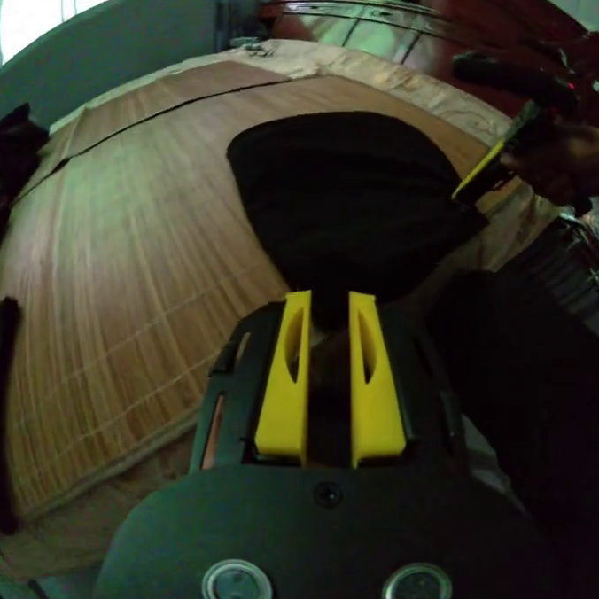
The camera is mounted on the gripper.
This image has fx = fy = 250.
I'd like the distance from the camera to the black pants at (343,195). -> 30.0 cm.
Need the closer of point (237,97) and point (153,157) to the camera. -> Point (153,157).
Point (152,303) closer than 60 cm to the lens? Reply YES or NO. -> YES.
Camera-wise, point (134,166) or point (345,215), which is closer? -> Point (345,215).
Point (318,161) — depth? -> 32.5 cm.
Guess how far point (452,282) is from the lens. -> 30.8 cm.
